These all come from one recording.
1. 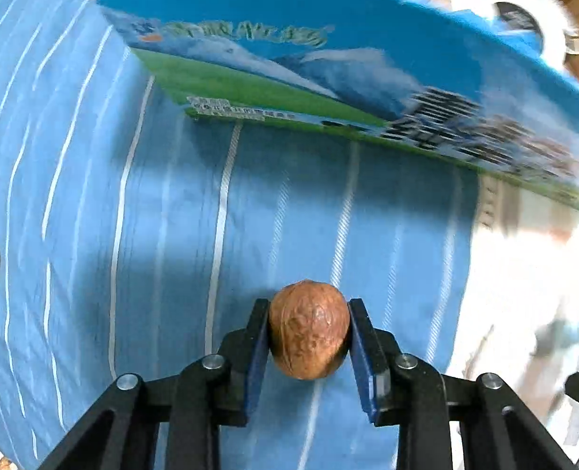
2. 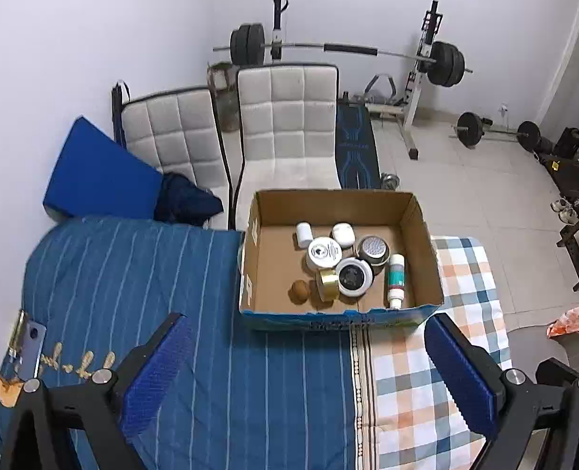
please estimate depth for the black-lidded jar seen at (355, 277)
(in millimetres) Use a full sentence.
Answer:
The black-lidded jar seen at (355, 277) appears at a camera distance of 518 millimetres.
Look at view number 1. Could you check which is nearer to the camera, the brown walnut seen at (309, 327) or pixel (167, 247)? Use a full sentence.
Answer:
Between the brown walnut seen at (309, 327) and pixel (167, 247), the one closer to the camera is the brown walnut seen at (309, 327).
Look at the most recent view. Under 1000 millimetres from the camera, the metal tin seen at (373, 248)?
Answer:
yes
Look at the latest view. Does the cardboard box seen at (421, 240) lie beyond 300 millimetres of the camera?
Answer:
yes
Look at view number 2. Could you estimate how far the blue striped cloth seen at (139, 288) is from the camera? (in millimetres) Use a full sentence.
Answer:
The blue striped cloth seen at (139, 288) has a depth from the camera of 555 millimetres.
